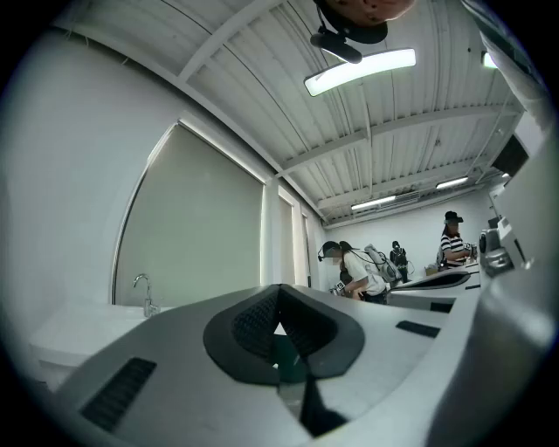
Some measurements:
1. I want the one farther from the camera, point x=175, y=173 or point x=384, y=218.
Point x=384, y=218
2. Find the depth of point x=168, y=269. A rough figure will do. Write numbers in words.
Eight hundred nineteen millimetres
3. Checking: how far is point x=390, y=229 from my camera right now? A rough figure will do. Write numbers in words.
Three thousand three hundred sixteen millimetres
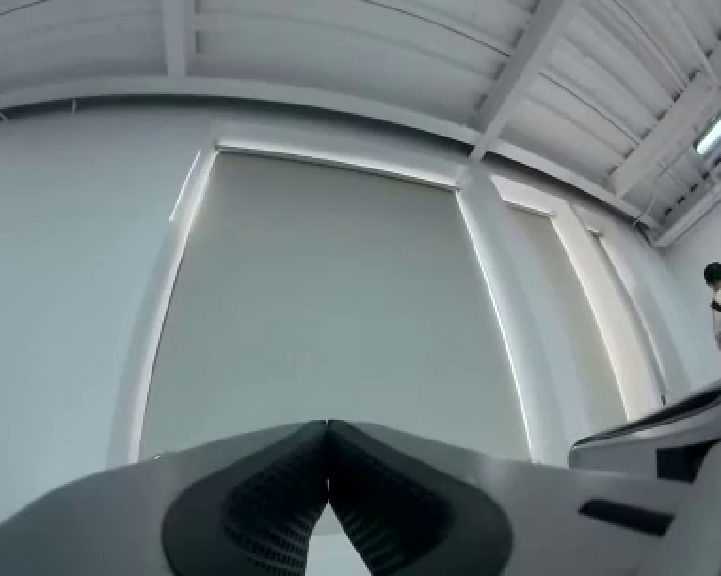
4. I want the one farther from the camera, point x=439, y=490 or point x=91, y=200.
Point x=91, y=200
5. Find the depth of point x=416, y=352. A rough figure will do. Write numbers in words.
One thousand one hundred fifty-five millimetres
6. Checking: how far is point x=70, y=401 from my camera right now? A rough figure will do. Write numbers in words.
Five hundred twelve millimetres
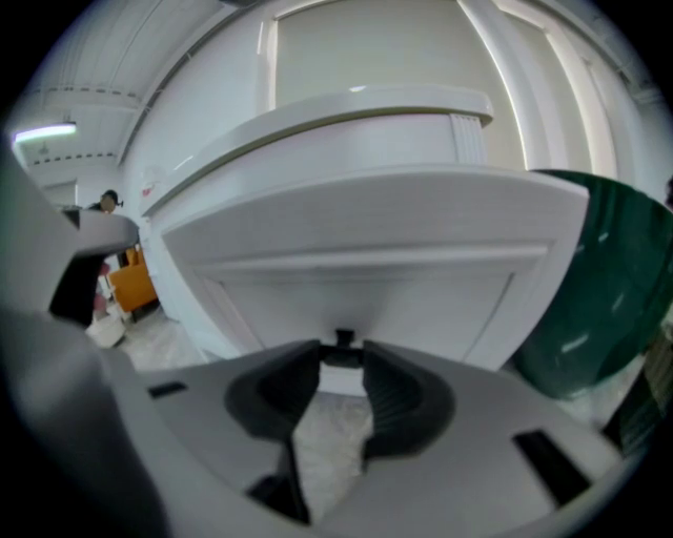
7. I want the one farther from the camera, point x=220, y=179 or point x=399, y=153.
Point x=220, y=179
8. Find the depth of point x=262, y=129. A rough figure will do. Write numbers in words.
One hundred ninety-five millimetres
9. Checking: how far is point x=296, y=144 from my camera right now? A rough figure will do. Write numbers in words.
Two hundred nine millimetres
